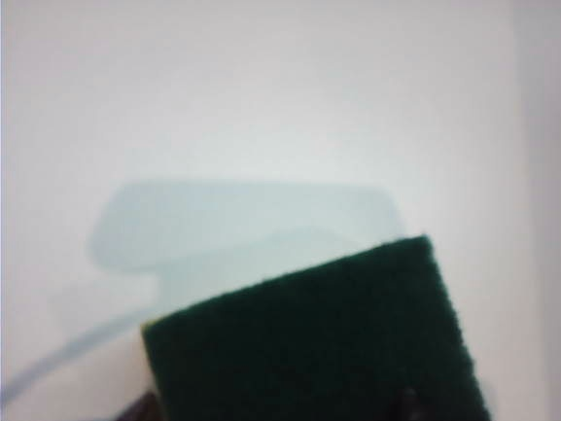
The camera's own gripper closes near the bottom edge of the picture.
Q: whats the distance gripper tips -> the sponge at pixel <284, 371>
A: 0.014 m
